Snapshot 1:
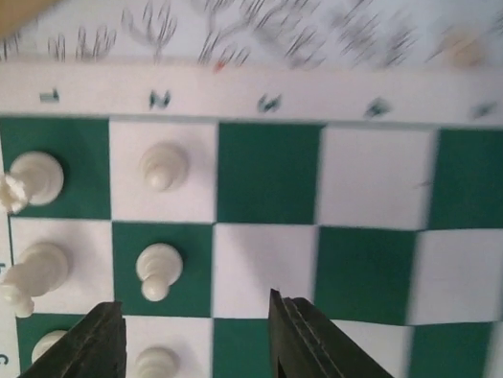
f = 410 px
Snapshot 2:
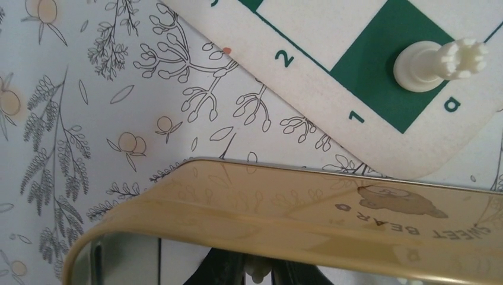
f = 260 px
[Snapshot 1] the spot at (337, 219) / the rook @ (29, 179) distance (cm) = 10.5
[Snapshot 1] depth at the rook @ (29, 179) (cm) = 11.7
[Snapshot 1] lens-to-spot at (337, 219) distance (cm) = 15.4
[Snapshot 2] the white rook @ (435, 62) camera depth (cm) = 7.5
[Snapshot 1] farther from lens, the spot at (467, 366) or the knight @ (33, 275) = spot at (467, 366)
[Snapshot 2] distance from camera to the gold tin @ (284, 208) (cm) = 7.5
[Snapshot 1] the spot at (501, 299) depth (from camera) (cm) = 17.0
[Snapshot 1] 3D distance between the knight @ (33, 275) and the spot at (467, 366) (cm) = 16.7
